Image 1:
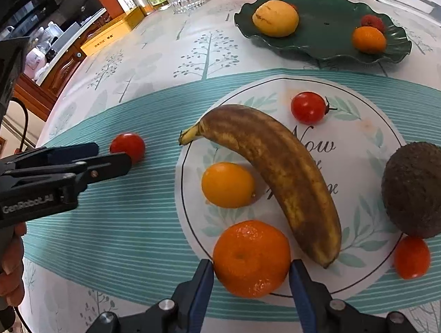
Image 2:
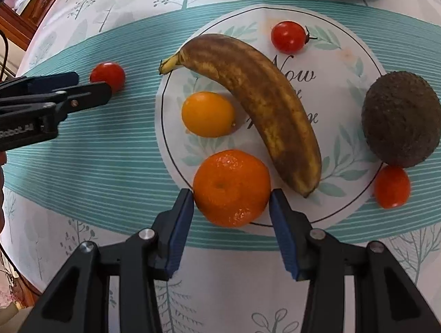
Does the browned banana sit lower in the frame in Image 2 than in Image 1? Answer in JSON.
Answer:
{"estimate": "no"}
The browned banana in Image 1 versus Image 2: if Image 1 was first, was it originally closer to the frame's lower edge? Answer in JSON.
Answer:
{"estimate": "yes"}
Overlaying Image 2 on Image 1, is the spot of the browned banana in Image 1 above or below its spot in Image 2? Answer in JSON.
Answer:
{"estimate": "below"}
